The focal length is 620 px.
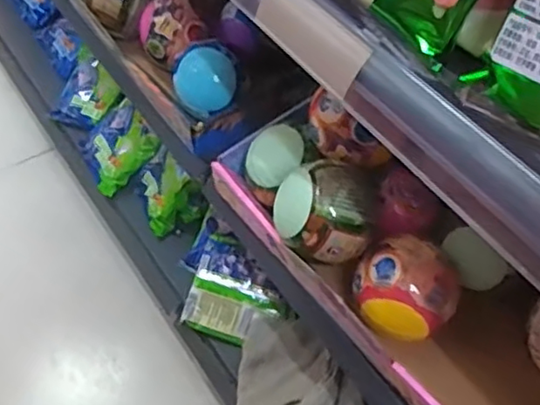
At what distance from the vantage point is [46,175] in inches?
46.92

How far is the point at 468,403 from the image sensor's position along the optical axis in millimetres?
543

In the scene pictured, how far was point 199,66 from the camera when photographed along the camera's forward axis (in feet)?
2.254

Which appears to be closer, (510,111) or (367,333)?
(510,111)

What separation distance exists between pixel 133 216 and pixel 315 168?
1.733 ft

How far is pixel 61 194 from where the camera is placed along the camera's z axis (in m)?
1.168

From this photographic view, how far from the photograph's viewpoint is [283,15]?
41.7 centimetres

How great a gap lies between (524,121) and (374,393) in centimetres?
35.1

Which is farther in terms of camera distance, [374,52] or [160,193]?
[160,193]

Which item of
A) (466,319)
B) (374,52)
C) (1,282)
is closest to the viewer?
(374,52)

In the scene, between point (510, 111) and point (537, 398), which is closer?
point (510, 111)

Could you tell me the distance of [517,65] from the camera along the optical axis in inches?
12.11

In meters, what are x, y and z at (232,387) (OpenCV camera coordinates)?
(-0.050, 0.247, 0.837)

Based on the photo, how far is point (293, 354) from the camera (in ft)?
2.637

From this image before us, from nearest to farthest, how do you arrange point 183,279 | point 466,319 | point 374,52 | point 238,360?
point 374,52
point 466,319
point 238,360
point 183,279

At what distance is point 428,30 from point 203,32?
0.431 metres

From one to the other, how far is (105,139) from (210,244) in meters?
0.292

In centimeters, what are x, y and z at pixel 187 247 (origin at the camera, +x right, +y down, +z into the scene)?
(-12.9, 7.0, 96.9)

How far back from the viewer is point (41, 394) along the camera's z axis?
974 millimetres

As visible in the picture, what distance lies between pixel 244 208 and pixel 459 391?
26.0 cm

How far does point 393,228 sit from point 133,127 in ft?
1.848

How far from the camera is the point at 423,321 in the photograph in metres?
0.522

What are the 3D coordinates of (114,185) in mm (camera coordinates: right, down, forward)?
(-248, -27, 995)
